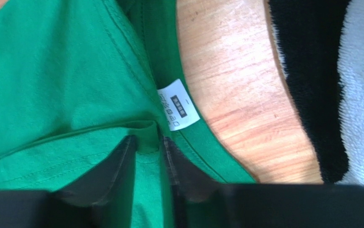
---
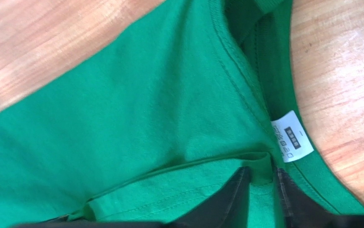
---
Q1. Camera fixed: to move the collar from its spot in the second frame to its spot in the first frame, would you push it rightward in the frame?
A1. no

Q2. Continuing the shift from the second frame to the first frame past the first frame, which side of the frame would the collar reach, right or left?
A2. left

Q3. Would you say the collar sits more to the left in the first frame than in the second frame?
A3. yes

